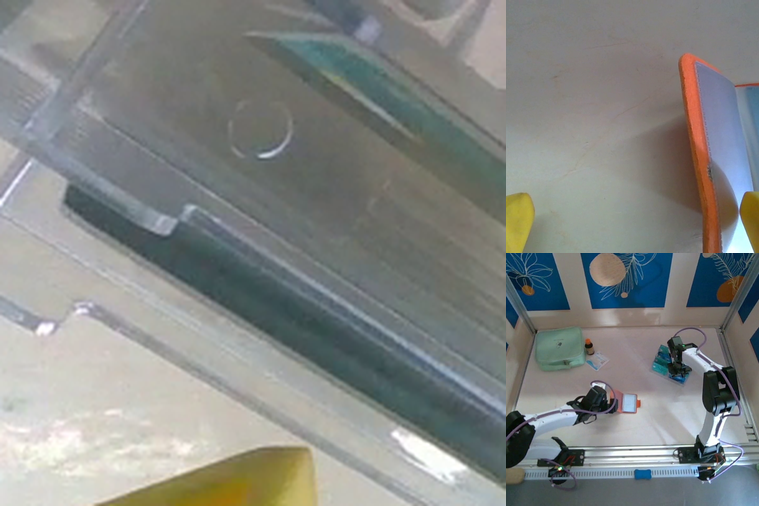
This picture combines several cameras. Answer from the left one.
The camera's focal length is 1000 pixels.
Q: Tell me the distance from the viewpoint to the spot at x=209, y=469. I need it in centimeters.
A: 9.1 cm.
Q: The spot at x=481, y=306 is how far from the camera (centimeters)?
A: 14.2 cm.
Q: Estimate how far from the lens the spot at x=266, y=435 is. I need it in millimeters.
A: 153 mm.
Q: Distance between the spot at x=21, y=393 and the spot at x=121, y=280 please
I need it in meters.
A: 0.022 m.
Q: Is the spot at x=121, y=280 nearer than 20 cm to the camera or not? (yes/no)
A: Yes.
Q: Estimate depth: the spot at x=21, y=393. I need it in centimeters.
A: 14.9 cm.
